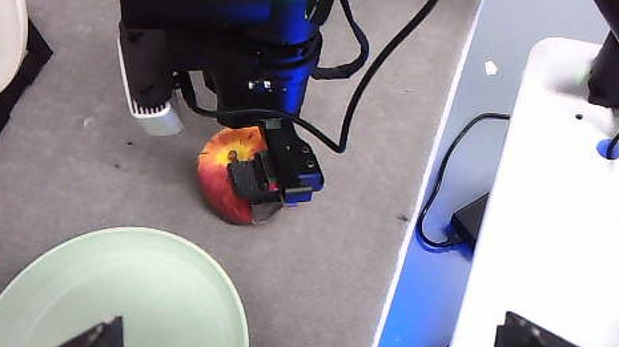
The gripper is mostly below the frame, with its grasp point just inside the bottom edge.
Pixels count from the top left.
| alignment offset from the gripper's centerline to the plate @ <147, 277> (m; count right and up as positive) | (-0.129, -0.142) |
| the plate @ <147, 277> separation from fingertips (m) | 0.366 |
